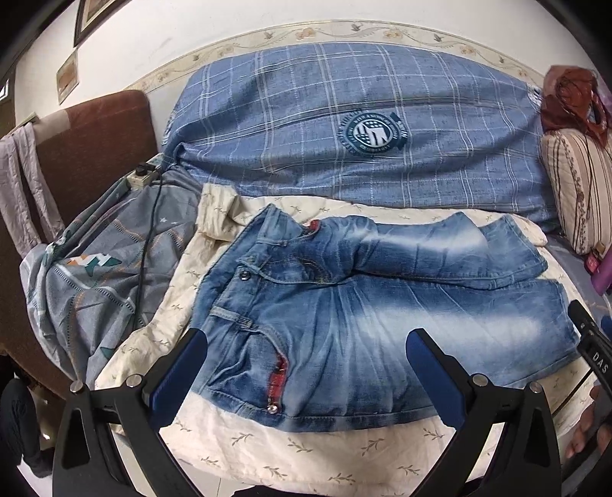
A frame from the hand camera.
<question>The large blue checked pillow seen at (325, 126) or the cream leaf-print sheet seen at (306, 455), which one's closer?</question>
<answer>The cream leaf-print sheet.</answer>
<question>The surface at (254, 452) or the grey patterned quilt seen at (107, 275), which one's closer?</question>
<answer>The surface at (254, 452).</answer>
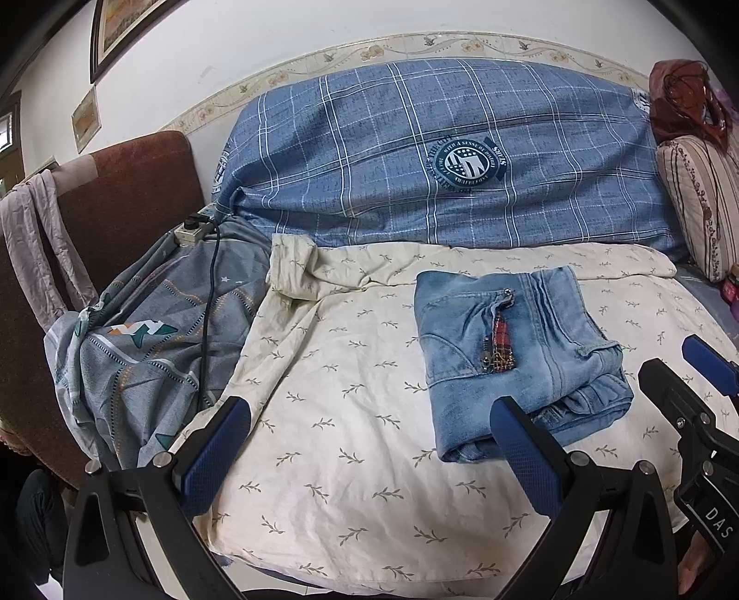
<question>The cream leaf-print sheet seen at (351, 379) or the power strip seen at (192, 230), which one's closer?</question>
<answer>The cream leaf-print sheet.</answer>
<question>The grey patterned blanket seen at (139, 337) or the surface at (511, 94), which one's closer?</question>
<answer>The grey patterned blanket seen at (139, 337).</answer>
